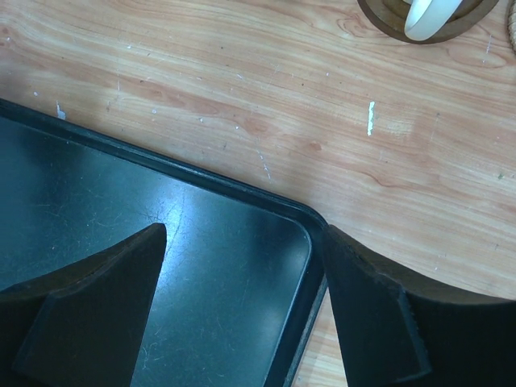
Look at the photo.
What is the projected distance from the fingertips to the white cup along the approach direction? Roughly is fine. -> Around 11 cm
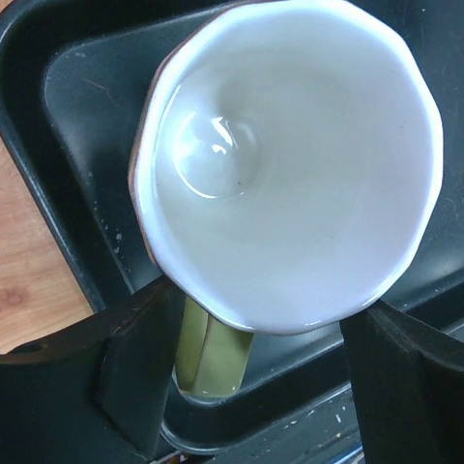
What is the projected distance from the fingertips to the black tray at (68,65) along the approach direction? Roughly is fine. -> Around 8 cm
